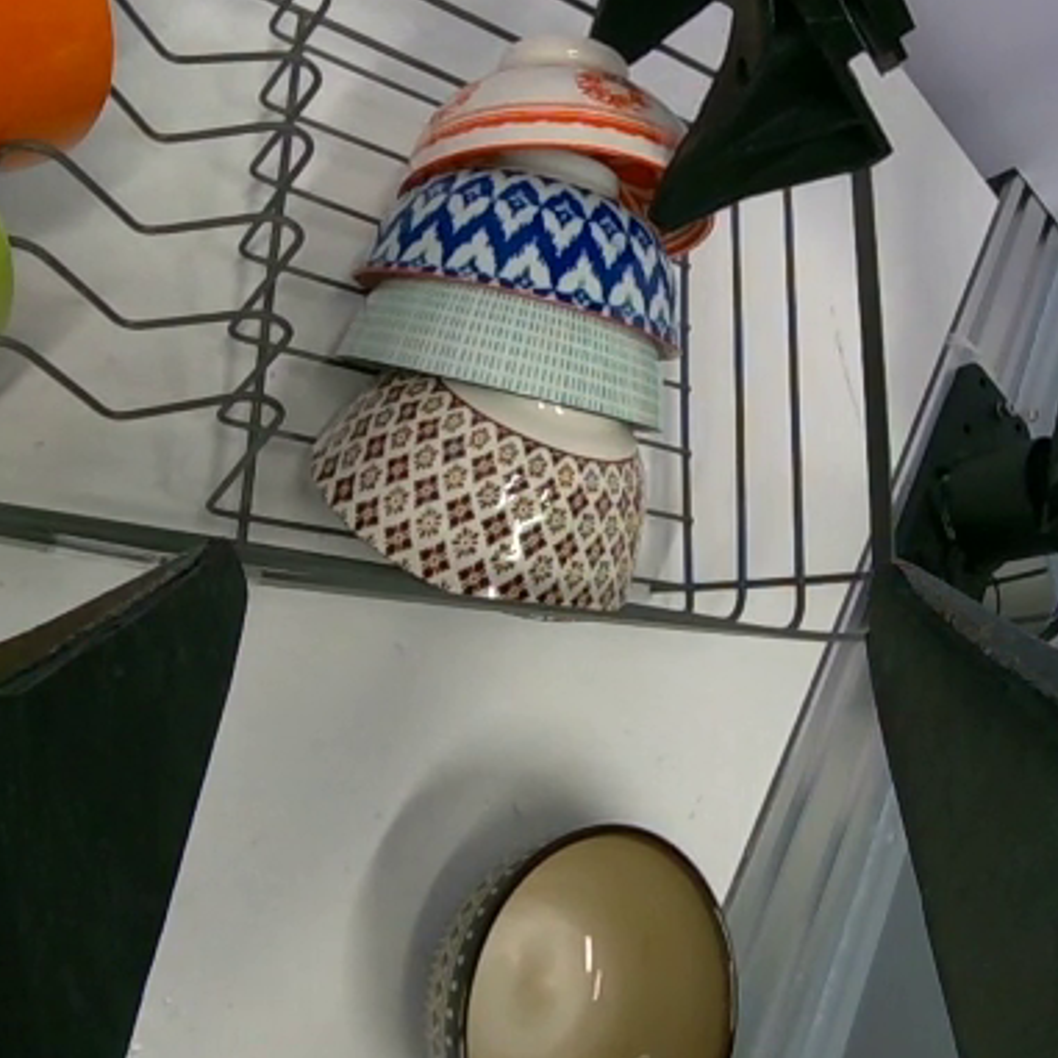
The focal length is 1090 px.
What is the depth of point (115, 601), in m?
0.12
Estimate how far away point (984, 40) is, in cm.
70.7
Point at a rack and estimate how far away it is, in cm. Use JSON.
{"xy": [306, 6], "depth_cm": 43.4}
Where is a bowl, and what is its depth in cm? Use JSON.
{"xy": [504, 498], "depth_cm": 31.6}
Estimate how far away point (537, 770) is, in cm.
41.7
